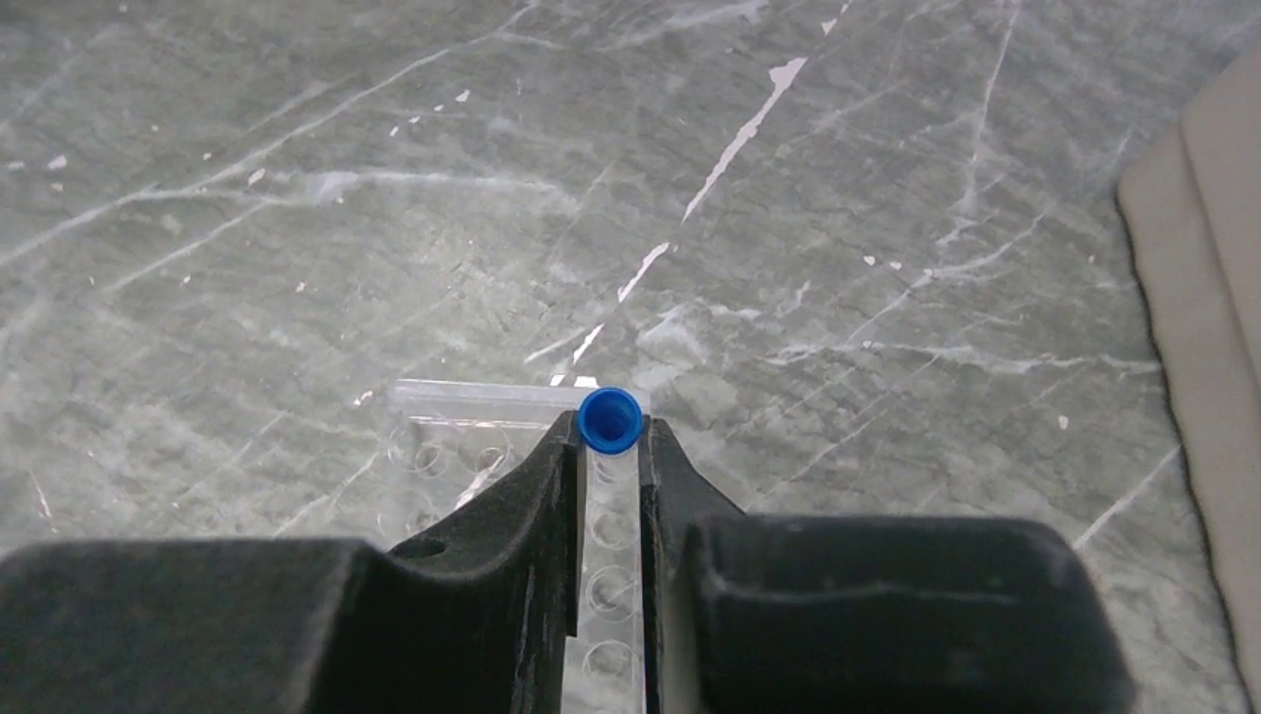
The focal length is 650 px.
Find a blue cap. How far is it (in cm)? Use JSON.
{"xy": [610, 415], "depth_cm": 13.2}
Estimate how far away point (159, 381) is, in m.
0.208
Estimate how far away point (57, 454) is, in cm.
19.8
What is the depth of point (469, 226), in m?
0.238
